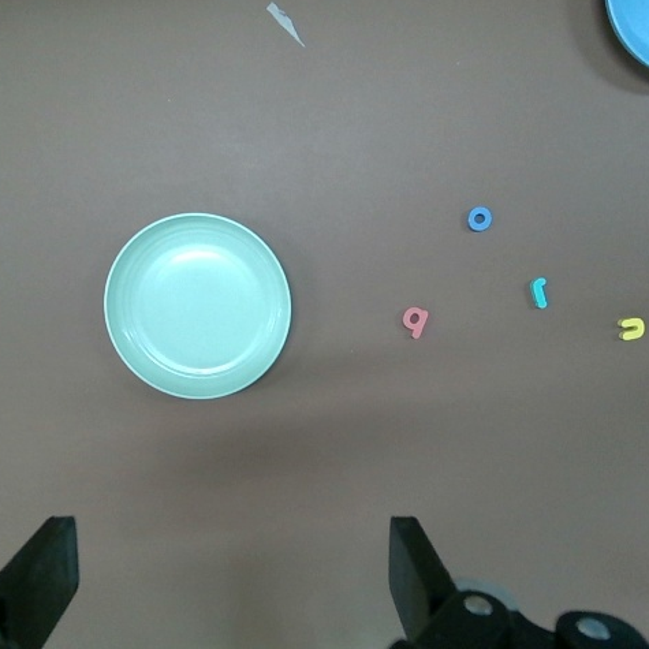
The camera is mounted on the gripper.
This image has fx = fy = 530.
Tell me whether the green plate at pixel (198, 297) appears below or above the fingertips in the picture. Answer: In the picture, the green plate at pixel (198, 297) is above the fingertips.
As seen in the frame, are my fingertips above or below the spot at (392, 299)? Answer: In the frame, the fingertips are below the spot at (392, 299).
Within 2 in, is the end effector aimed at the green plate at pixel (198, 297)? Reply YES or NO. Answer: NO
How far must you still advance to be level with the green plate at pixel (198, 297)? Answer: Still 16.5 in.
